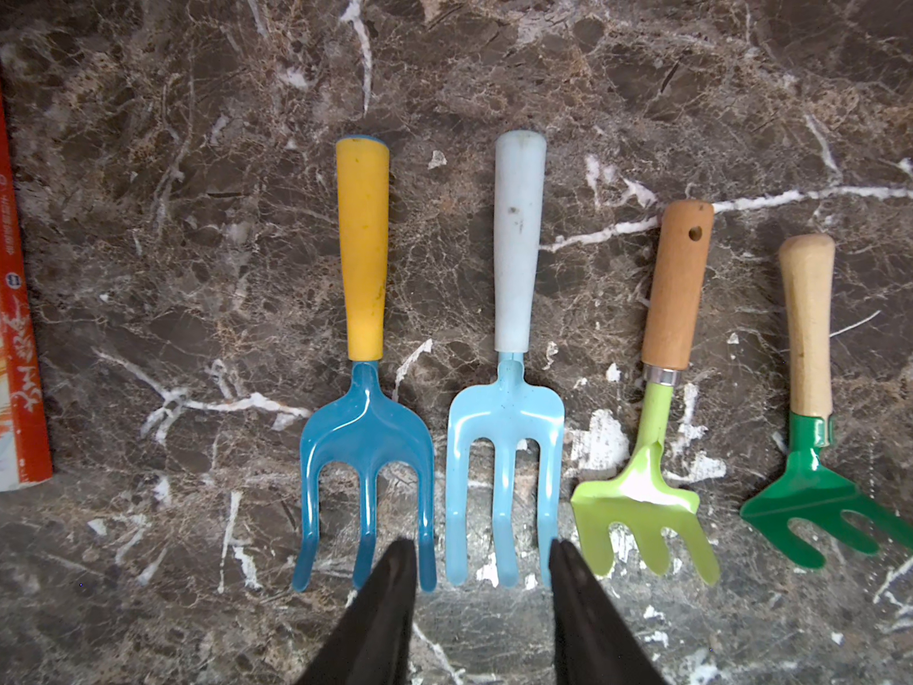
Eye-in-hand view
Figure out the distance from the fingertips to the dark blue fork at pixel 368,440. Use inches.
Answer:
4.9 inches
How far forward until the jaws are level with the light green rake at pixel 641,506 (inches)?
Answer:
3.6 inches
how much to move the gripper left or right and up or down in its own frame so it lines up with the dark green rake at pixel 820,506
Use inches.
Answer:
7.5 inches to the right, then 3.4 inches down
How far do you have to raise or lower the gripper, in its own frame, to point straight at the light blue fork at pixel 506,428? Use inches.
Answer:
1.8 inches down
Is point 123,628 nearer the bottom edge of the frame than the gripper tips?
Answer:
yes
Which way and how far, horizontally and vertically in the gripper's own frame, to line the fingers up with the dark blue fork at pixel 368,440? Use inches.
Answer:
2.4 inches to the left, then 1.9 inches down
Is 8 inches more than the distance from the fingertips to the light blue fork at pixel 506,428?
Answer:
yes
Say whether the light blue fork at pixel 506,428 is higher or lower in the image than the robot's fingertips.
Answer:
higher
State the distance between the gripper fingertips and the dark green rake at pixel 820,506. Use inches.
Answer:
8.9 inches
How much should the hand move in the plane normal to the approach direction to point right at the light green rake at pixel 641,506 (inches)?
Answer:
3.5 inches to the right, then 3.4 inches down
